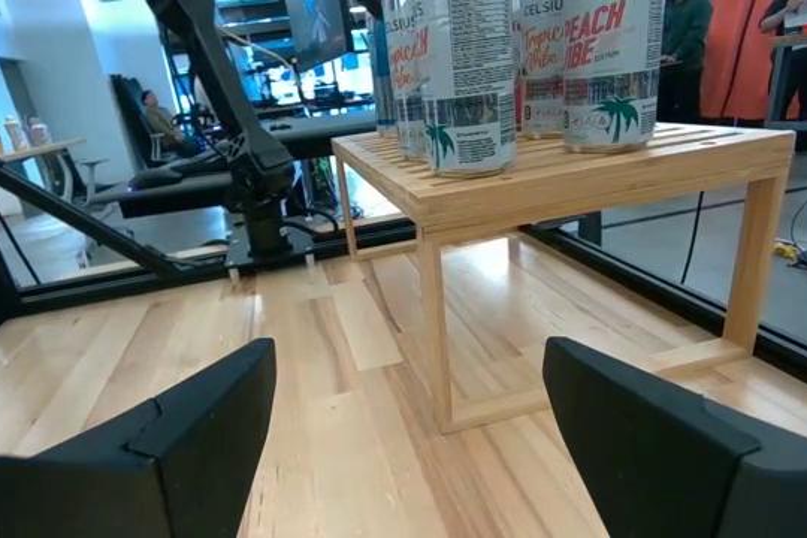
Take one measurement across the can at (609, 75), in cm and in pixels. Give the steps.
Physical span ≈ 5.5 cm
Endpoints: (565, 75), (658, 76)
Apparent span = √((658 − 565)² + (76 − 75)²) = 93 px
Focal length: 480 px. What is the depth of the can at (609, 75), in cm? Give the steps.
Distance from the camera = focal length × physical span ÷ apparent span = 480 × 5.5 ÷ 93 = 28.4 cm
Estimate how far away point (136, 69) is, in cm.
429.9
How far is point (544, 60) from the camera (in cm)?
37.6
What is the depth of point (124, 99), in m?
4.156
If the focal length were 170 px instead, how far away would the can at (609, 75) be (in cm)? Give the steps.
Distance from the camera = focal length × physical span ÷ apparent span = 170 × 5.5 ÷ 93 = 10.1 cm
